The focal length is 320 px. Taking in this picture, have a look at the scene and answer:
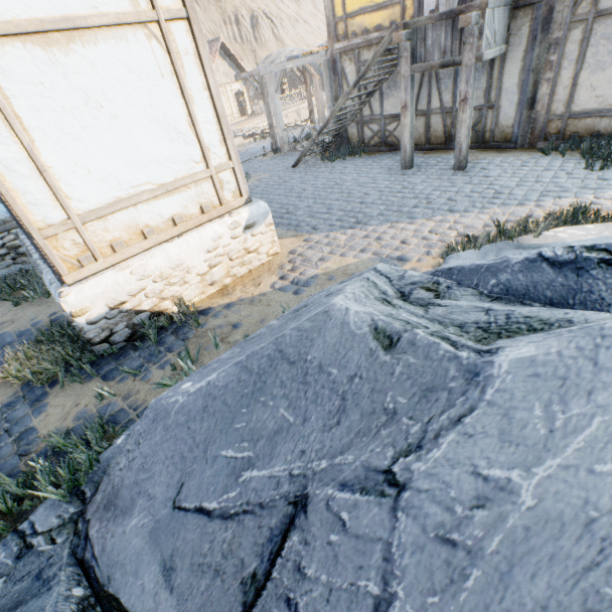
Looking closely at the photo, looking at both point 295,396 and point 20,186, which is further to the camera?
point 20,186

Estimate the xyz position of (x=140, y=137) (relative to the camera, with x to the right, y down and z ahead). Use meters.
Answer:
(-2.13, -2.17, 4.17)

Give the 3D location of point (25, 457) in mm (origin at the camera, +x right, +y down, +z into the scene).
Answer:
(-2882, 1562, 3292)

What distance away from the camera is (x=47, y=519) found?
253 cm

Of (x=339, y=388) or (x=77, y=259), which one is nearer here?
(x=339, y=388)

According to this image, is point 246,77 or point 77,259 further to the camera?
point 246,77

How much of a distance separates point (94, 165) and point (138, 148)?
1.93 ft

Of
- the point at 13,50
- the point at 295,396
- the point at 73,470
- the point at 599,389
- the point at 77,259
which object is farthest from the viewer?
the point at 77,259

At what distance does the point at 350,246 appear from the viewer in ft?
18.9

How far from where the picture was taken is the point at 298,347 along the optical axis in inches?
70.9

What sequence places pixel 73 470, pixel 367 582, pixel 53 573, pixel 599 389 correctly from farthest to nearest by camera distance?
1. pixel 73 470
2. pixel 53 573
3. pixel 367 582
4. pixel 599 389

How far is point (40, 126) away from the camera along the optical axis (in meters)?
3.50

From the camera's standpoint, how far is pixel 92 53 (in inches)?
142

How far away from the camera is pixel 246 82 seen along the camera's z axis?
100ft

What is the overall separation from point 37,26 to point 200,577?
16.3 ft

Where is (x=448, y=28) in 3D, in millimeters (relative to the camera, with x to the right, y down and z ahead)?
(2913, -5657, 6643)

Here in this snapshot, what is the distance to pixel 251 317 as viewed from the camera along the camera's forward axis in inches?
179

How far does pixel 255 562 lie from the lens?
5.21 ft

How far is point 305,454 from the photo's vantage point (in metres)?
1.61

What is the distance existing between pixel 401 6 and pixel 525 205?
6.67 meters

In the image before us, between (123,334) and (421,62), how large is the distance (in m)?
8.25

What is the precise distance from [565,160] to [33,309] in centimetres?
1139

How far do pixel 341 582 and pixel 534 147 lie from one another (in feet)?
34.0
